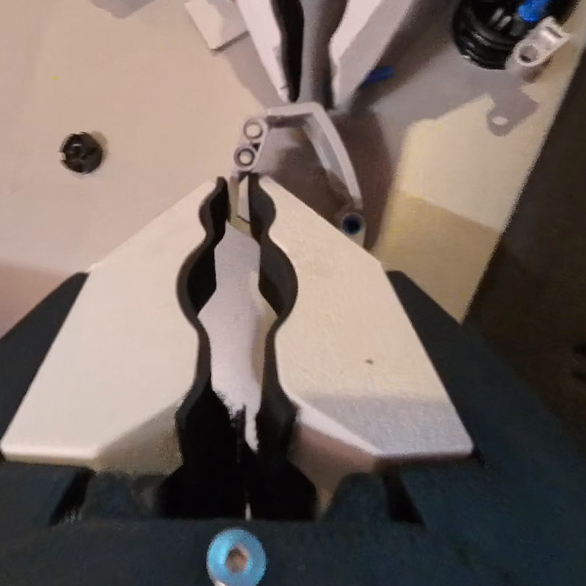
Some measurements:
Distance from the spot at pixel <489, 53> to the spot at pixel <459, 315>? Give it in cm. 8.2
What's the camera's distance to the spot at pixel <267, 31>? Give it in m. 0.122
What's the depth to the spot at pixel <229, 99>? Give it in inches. 6.5
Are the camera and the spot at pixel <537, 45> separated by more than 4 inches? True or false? true
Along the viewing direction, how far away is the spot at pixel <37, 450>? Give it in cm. 6.3
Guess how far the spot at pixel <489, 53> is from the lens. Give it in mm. 146
